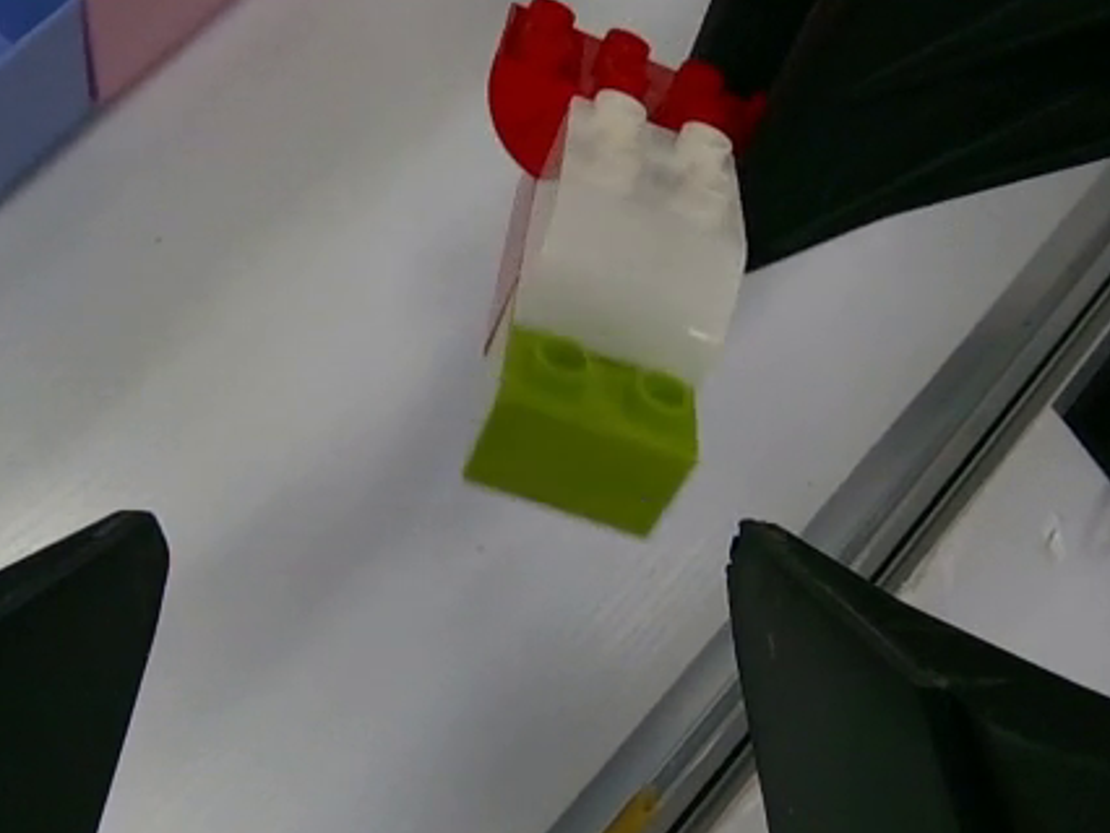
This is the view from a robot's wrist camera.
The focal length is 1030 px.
Is the green brick at (587, 433) small enough across to fit a 4 cm opening?
Options: Yes | No
Answer:
Yes
